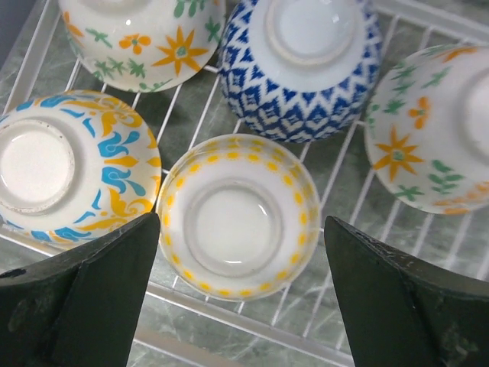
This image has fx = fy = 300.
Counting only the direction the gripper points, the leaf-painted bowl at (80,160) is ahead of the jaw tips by 4.0 cm.
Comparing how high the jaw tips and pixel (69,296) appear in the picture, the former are higher.
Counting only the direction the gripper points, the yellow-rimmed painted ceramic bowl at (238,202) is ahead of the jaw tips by 1.8 cm.
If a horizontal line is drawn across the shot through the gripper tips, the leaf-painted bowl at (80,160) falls above it.
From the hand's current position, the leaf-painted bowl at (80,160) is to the left.
